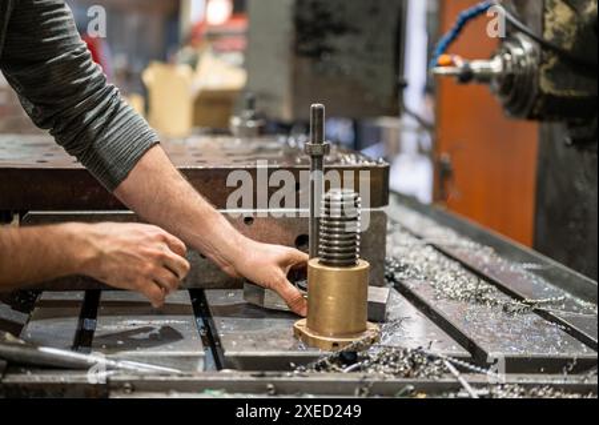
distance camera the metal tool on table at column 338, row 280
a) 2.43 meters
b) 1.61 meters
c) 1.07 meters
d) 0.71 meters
b
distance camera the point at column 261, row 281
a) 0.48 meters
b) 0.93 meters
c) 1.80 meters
c
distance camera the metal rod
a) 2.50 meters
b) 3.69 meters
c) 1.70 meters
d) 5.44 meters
c
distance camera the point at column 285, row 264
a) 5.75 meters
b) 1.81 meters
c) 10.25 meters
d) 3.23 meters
b
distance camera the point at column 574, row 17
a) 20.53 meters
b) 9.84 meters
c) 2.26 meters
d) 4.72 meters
c
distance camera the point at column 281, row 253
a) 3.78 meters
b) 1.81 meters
b
